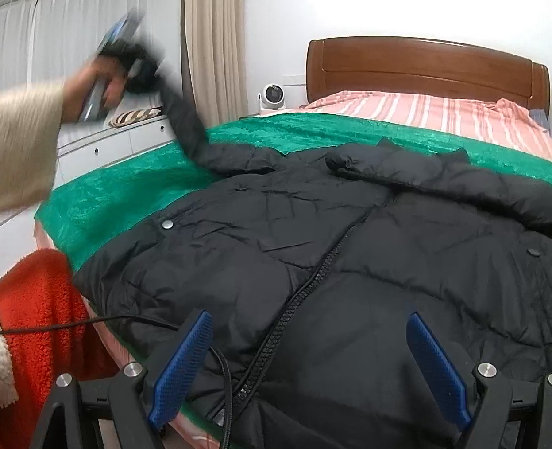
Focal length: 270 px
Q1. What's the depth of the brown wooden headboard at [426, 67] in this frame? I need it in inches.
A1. 55.4 in

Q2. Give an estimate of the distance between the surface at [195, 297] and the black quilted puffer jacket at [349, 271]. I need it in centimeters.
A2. 11.0 cm

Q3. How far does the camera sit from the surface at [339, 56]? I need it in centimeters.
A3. 176.3 cm

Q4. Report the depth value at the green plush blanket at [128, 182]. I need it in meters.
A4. 0.587 m

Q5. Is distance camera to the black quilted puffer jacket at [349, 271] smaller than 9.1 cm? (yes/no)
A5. No

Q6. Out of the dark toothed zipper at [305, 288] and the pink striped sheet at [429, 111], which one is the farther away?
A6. The pink striped sheet

